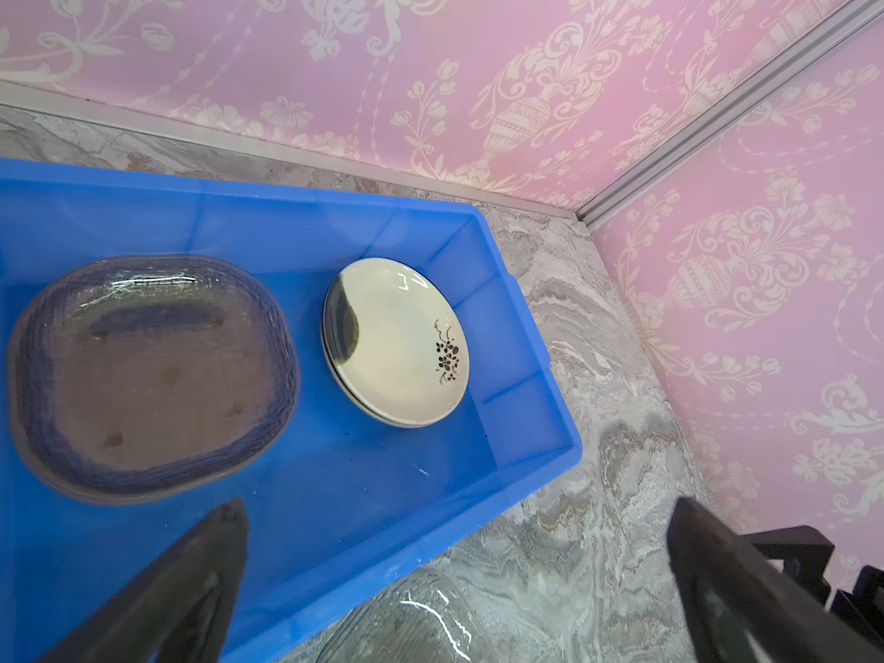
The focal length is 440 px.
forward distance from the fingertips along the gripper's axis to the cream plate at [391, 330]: 27.8 centimetres
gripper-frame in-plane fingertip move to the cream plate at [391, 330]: left: 5.7 centimetres, down: 13.7 centimetres
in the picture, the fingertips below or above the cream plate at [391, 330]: below
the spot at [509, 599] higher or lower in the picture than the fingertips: lower
